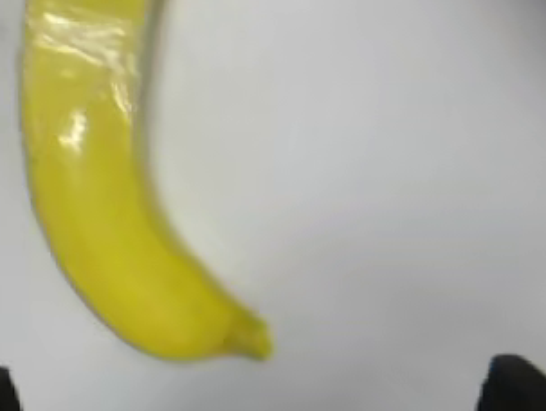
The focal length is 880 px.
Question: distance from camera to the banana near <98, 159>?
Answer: 261 mm

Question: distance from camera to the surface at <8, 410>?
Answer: 109 mm

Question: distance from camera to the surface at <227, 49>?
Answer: 277 mm

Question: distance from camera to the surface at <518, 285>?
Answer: 271 mm

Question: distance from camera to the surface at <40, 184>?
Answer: 262 mm

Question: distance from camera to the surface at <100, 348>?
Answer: 287 mm

